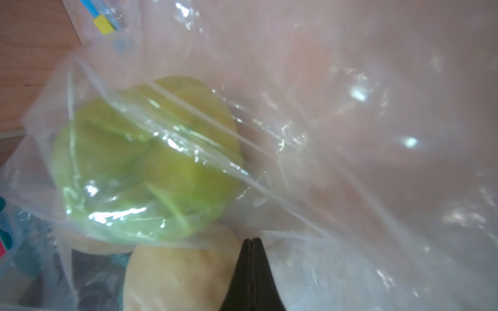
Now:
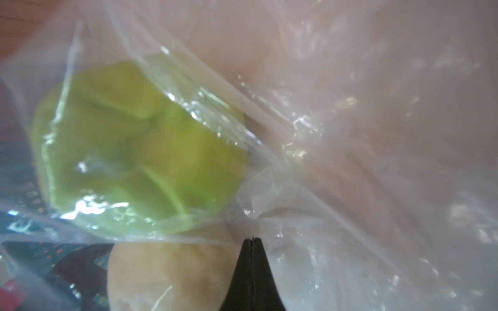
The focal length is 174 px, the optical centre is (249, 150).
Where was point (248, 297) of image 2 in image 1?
on the gripper
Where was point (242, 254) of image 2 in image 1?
on the gripper
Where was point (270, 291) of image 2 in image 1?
on the gripper
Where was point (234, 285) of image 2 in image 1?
on the gripper
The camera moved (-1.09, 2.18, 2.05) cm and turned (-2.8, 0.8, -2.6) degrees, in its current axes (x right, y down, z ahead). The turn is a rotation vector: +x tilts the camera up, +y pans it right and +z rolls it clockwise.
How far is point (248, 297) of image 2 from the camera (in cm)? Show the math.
Same point in image 1: it moves with the camera, so can't triangulate
Estimated depth ≈ 6.1 cm
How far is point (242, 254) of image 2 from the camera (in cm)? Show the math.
Same point in image 1: it moves with the camera, so can't triangulate
Estimated depth ≈ 8.1 cm
